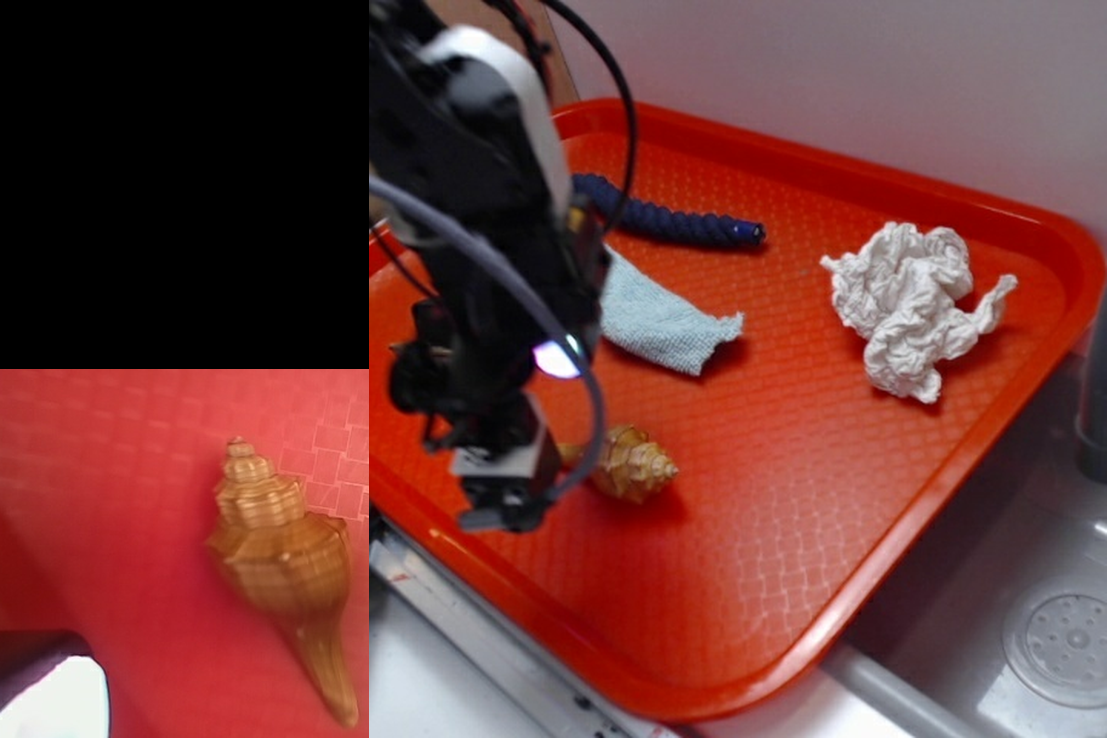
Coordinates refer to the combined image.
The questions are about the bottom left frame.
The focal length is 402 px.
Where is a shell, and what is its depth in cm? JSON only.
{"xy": [286, 566], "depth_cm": 9.2}
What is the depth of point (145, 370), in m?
0.114
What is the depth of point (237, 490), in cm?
10.0
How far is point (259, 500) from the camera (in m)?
0.098
